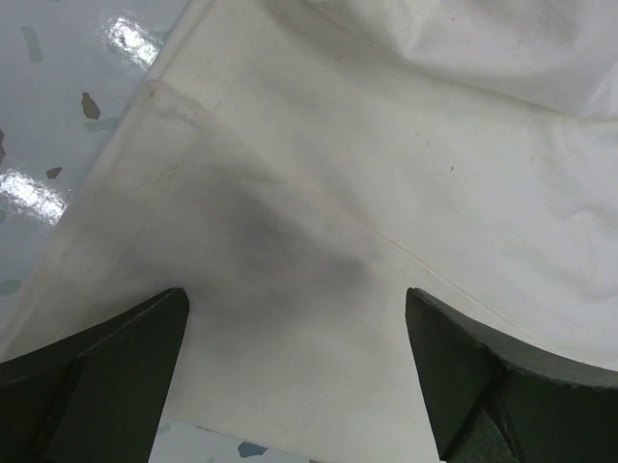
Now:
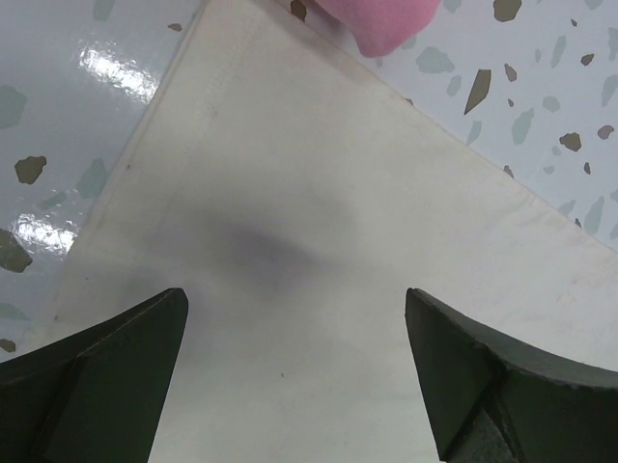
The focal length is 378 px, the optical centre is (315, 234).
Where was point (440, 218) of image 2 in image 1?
[518, 257]
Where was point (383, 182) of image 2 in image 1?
[479, 211]
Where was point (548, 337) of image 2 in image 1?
hidden
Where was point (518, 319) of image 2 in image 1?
hidden
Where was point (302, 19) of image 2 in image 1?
hidden
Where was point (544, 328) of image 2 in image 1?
hidden
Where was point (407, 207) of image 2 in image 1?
[492, 240]
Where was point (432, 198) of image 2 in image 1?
[515, 236]
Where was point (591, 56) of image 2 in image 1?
out of view
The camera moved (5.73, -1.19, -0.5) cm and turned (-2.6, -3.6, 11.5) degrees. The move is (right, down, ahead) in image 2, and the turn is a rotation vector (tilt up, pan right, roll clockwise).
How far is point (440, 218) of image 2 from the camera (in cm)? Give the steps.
Match in image 1: (518, 257)
Lens distortion: small
Without the rotation = (518, 257) rotated by (2.6, 3.6, -11.5) degrees = (549, 196)
Disparity in x = 549 - 440 = 109 px
Pixels from centre = 549 - 315 = 234 px
Depth = (focal length * move right - pixels from centre * move ahead) / disparity = (378 * 5.73 - 234 * (-0.5)) / 109 = (2165.94 - (-117)) / 109 = 2282.94 / 109 = 20.9 cm
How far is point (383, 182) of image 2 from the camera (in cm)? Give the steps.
Match in image 1: (479, 211)
Lens distortion: small
Without the rotation = (479, 211) rotated by (2.6, 3.6, -11.5) degrees = (499, 157)
Disparity in x = 499 - 383 = 116 px
Pixels from centre = 499 - 315 = 184 px
Depth = (focal length * move right - pixels from centre * move ahead) / disparity = (378 * 5.73 - 184 * (-0.5)) / 116 = (2165.94 - (-92)) / 116 = 2257.94 / 116 = 19.5 cm
